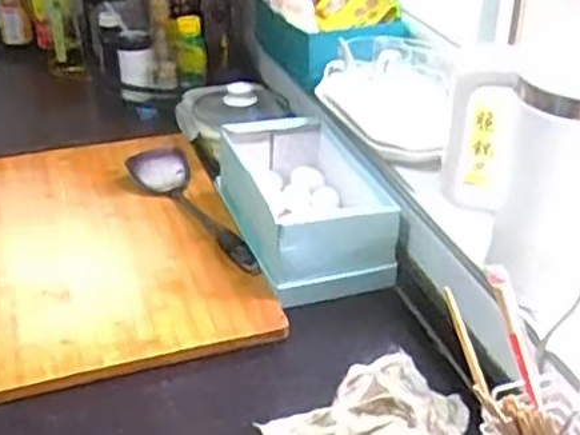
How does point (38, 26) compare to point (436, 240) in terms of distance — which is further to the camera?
point (38, 26)

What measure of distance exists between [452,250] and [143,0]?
0.81 meters

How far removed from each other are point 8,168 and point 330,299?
55.2 cm

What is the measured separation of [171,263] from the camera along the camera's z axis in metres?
1.00

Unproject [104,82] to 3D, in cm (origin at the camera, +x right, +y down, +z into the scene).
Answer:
(-35.2, -25.7, 150.8)

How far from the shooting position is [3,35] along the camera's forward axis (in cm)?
169.1

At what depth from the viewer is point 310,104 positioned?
3.986 ft

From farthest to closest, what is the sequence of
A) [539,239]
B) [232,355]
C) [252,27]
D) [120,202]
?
[252,27] → [120,202] → [232,355] → [539,239]

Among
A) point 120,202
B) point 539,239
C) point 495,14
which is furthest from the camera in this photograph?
point 120,202

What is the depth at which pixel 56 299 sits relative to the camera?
0.93 metres

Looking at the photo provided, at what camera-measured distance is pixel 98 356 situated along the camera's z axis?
0.86 metres

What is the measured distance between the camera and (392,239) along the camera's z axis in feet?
3.16

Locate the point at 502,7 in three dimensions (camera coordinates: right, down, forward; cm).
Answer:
(26.0, -25.7, 97.7)

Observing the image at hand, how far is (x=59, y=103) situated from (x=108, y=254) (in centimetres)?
67.4

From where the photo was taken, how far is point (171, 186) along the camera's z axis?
3.811ft

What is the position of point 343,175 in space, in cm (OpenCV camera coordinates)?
(7.7, -6.1, 115.6)

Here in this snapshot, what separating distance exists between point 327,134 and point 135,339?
1.453 ft

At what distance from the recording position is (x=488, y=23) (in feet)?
3.32

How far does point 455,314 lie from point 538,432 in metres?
0.13

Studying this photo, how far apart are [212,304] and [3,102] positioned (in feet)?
2.94

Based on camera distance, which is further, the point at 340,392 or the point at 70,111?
the point at 70,111

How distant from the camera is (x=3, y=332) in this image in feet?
2.91

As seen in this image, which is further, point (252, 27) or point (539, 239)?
point (252, 27)
